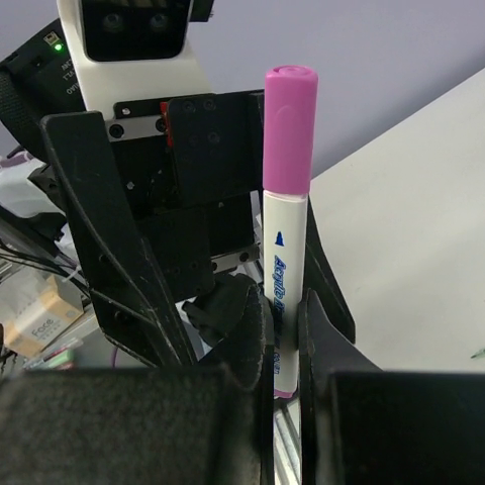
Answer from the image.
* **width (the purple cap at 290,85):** 0.012 m
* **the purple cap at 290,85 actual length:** 0.031 m
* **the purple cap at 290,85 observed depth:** 0.090 m
